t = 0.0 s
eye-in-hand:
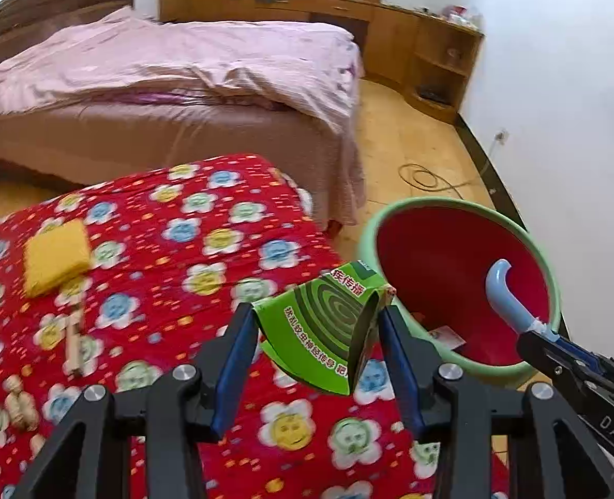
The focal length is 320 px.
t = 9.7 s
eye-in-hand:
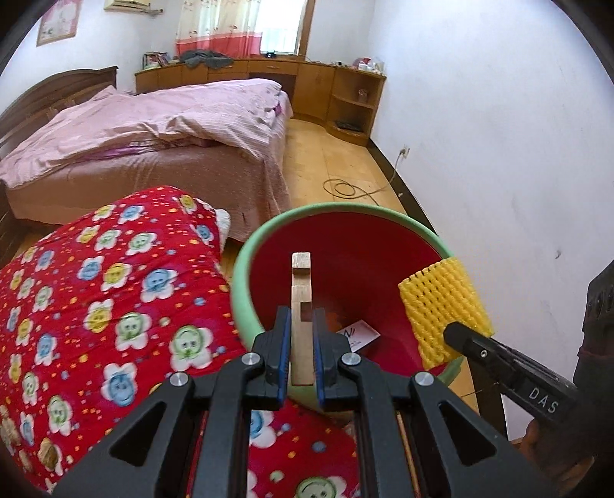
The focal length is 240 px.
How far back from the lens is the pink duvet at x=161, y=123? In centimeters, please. Estimated at 63.2 cm.
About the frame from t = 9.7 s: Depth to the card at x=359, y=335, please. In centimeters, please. It's about 37.2 cm away.
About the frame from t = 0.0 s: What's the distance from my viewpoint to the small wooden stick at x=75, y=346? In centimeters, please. Close to 19.7 cm.
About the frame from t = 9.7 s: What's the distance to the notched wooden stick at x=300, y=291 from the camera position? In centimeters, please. 12.9 cm from the camera.
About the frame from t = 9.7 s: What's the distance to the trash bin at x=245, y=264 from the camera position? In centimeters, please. Around 19.3 cm.
